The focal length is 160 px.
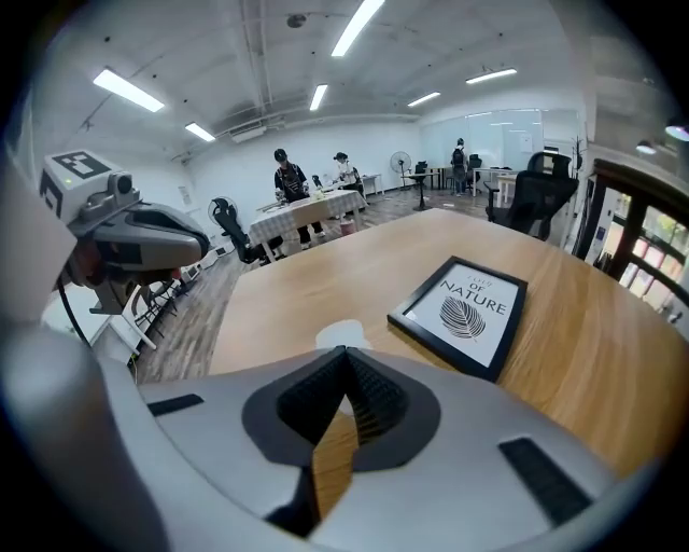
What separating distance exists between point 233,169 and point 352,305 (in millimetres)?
6204

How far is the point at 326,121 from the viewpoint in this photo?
4.188 meters

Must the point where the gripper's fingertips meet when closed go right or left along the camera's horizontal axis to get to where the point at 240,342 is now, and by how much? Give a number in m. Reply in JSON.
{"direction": "left", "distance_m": 0.193}

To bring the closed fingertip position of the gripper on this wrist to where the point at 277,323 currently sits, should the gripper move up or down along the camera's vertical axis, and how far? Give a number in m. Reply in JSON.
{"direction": "down", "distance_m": 0.046}

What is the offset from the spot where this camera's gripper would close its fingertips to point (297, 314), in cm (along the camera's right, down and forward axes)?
(-8.6, 2.9, 19.2)

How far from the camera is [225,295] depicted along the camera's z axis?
6.903 feet

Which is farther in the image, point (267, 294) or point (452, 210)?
point (452, 210)

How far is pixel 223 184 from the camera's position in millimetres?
4166

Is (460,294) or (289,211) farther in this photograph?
(289,211)

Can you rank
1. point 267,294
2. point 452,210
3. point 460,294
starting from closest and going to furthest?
point 460,294
point 267,294
point 452,210

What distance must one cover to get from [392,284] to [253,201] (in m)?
5.966

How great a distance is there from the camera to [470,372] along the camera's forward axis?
0.142 meters

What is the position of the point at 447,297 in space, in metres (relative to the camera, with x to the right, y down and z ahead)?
(0.165, 0.042, 0.240)

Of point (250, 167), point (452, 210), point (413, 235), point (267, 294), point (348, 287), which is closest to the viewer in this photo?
point (348, 287)

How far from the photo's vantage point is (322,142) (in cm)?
459.0

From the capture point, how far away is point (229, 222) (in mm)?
1819

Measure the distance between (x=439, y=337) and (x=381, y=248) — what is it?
0.296 m

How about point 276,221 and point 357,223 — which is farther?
point 357,223

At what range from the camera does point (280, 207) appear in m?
2.057

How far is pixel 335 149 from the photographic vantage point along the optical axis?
15.808 feet

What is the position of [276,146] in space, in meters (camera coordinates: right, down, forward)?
(-2.244, -4.000, 4.205)

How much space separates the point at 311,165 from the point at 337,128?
159.5cm

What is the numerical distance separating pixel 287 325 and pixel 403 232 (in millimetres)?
432

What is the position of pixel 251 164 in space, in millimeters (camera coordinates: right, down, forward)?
(-3032, -3413, 4210)

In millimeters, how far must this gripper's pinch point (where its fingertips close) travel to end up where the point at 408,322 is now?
149

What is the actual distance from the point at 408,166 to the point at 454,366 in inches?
293.07

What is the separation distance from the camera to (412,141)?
5361mm
